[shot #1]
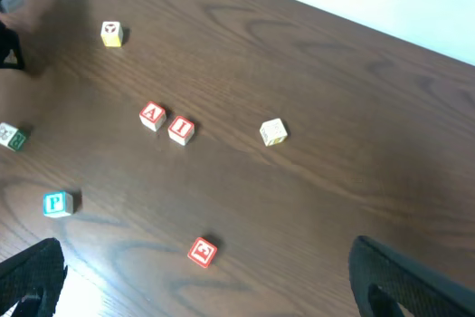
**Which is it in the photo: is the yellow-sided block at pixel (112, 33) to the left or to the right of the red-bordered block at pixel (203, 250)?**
left

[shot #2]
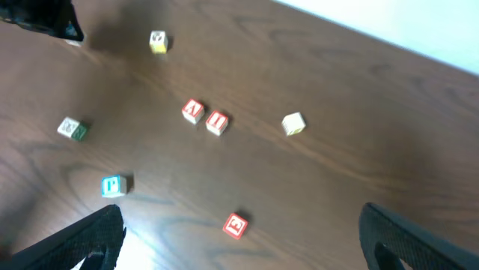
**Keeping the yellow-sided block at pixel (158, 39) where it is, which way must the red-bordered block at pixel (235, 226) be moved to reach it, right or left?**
left

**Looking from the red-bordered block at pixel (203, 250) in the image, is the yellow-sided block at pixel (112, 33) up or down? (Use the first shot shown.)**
up

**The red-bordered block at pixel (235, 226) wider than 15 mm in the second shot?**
yes

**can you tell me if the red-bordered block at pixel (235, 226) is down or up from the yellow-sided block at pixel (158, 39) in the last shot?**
down

